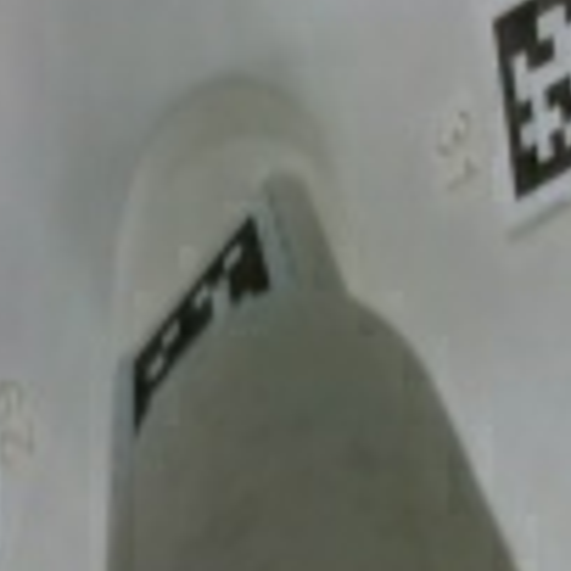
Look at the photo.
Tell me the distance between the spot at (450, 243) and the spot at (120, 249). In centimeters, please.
6.1 cm

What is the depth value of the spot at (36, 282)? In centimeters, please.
15.4 cm

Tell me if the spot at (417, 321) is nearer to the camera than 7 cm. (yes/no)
no

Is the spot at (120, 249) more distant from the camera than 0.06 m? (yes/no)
yes

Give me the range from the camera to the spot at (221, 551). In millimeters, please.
75 mm

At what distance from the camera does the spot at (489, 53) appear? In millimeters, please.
161 mm

